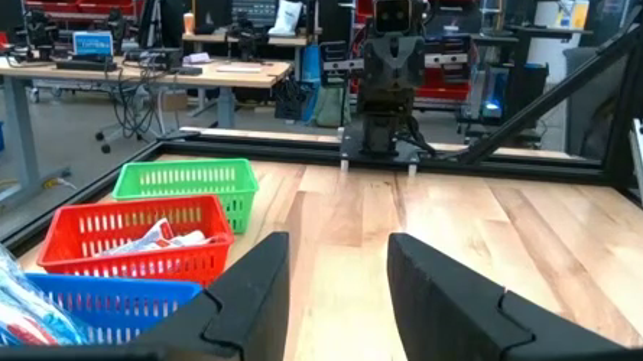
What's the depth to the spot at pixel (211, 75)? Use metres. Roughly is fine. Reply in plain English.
About 2.0 meters.

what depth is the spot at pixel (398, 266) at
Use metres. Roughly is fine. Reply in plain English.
That's 0.1 meters.

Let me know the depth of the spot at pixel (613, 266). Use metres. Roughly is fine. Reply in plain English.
About 0.5 meters.

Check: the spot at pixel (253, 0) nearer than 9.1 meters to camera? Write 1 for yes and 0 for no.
1

